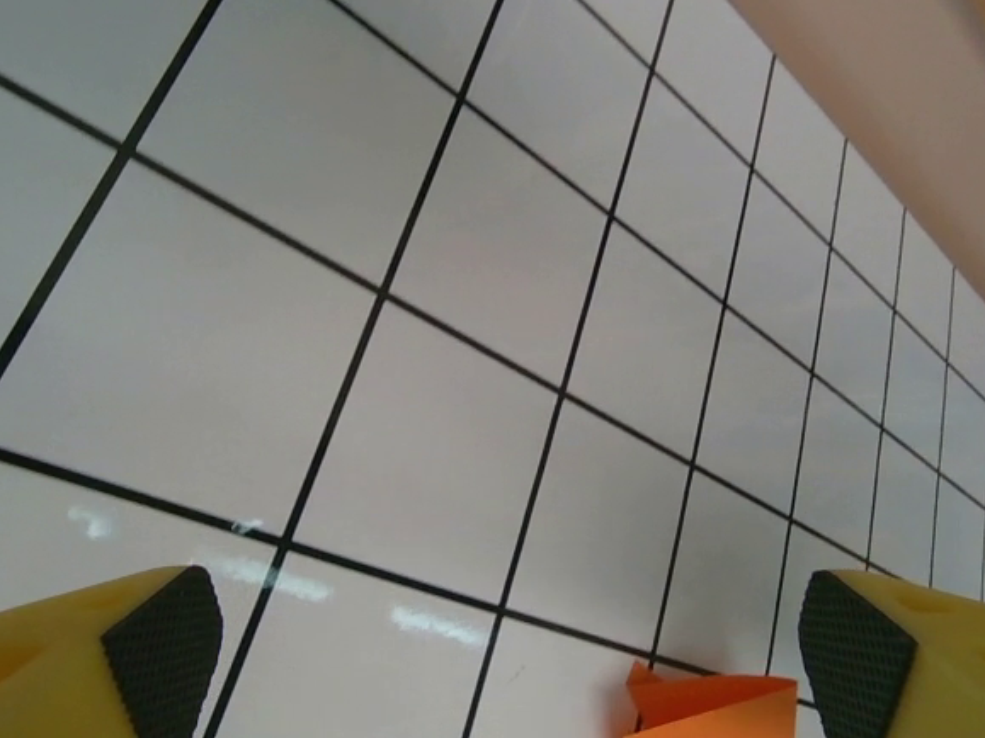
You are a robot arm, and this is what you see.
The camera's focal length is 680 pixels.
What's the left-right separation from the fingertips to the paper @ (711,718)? Looks like 95 millimeters right.
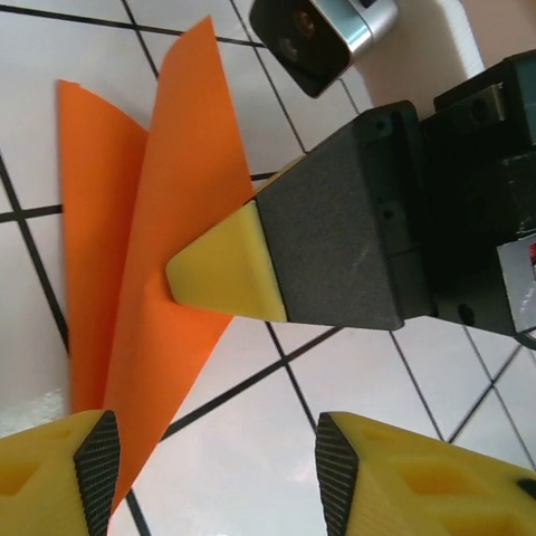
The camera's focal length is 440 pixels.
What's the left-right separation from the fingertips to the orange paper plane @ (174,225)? Looks like 14 millimeters left.
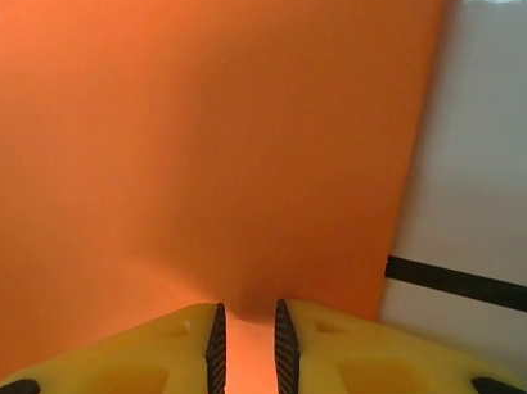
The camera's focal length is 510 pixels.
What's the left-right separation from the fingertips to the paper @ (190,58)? Looks like 10 millimeters left.
